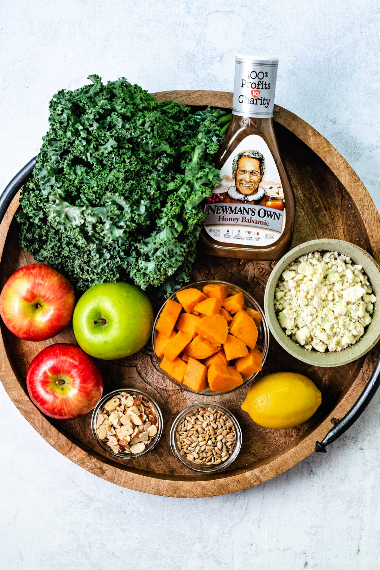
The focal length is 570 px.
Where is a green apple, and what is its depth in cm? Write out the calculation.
Location: (113, 320)
Opposite edges: (76, 338), (150, 301)
Apparent span = sqrt((150 - 76)^2 + (338 - 301)^2) = 83 px
True span ≈ 8.3 cm
Depth = focal length * true span / apparent span = 570 * 8.3 / 83 = 57.0 cm
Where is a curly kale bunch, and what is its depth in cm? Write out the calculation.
Location: (121, 186)
Opposite edges: (76, 284), (158, 102)
Apparent span = sqrt((158 - 76)^2 + (284 - 102)^2) = 200 px
True span ≈ 18.9 cm
Depth = focal length * true span / apparent span = 570 * 18.9 / 200 = 53.9 cm
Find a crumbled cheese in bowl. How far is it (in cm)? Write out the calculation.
Location: (323, 301)
Opposite edges: (300, 257), (347, 346)
Apparent span = sqrt((347 - 300)^2 + (346 - 257)^2) = 101 px
True span ≈ 10.3 cm
Depth = focal length * true span / apparent span = 570 * 10.3 / 101 = 58.1 cm
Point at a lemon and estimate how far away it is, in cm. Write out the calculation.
Location: (282, 400)
Opposite edges: (241, 406), (320, 395)
Apparent span = sqrt((320 - 241)^2 + (406 - 395)^2) = 80 px
True span ≈ 8.1 cm
Depth = focal length * true span / apparent span = 570 * 8.1 / 80 = 57.7 cm
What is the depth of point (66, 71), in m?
0.665
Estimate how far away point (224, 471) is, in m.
0.626
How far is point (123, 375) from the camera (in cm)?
63.6
